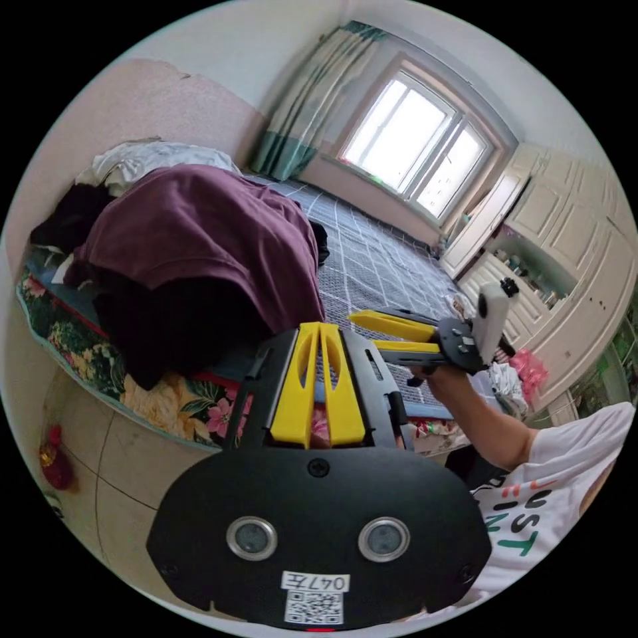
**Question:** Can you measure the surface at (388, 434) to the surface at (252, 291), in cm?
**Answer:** Around 18.3 centimetres

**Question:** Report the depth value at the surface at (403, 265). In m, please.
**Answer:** Around 1.134 metres

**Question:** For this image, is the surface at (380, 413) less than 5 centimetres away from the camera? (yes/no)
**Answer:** No

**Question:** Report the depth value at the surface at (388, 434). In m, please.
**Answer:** Around 0.060 metres

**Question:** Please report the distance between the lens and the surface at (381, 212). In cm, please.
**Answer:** Around 178.7 centimetres

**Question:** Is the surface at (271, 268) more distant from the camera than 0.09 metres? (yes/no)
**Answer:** Yes

